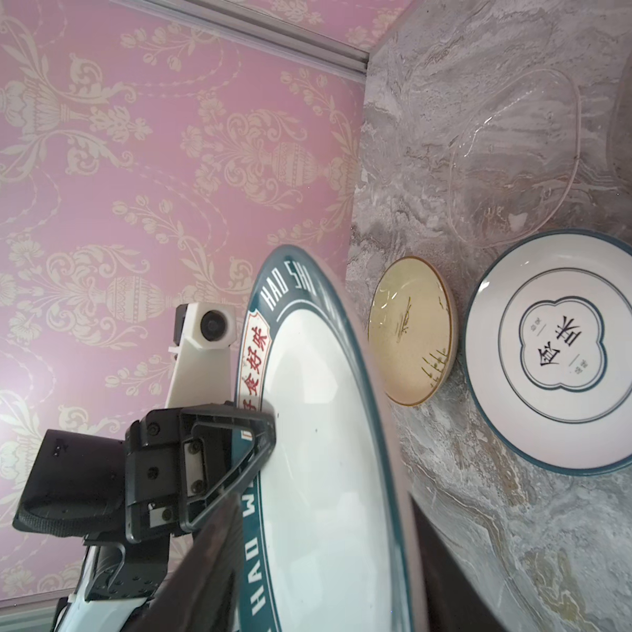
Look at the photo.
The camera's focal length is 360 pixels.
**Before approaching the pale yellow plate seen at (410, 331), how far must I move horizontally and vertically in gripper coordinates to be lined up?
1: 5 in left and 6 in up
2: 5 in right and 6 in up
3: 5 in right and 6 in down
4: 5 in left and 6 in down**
3

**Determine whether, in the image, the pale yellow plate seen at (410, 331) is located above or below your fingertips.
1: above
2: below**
1

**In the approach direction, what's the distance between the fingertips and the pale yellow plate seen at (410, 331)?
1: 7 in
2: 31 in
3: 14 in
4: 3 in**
3

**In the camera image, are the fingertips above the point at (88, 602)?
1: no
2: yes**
2

